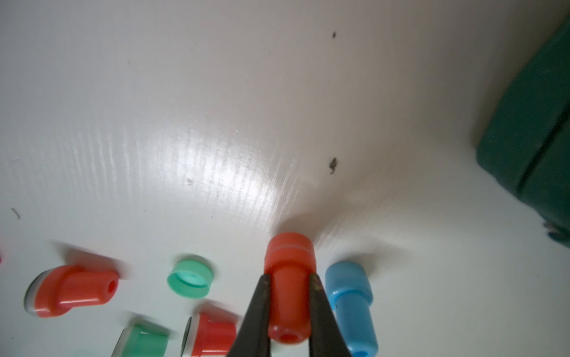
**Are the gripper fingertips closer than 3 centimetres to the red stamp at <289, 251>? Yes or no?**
Yes

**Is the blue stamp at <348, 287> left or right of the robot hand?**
It's right for the blue stamp at <348, 287>.

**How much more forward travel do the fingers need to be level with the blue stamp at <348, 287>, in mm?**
Close to 11 millimetres.

